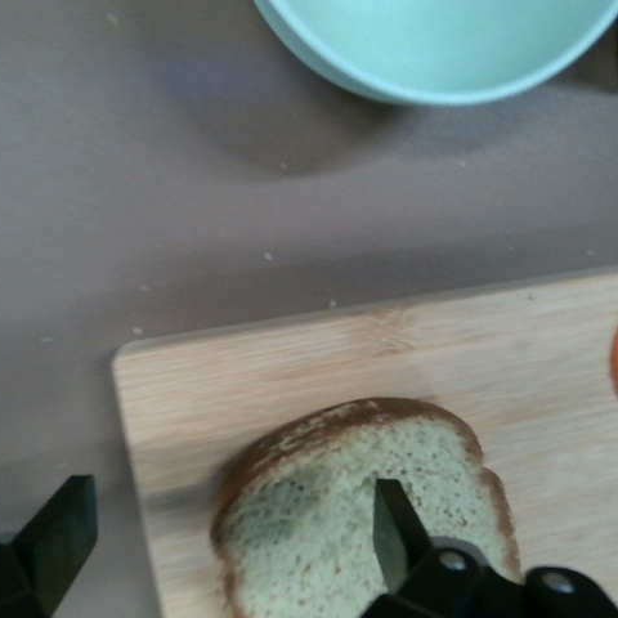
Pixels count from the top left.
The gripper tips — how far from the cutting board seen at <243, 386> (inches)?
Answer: 1.4
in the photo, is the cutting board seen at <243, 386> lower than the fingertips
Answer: no
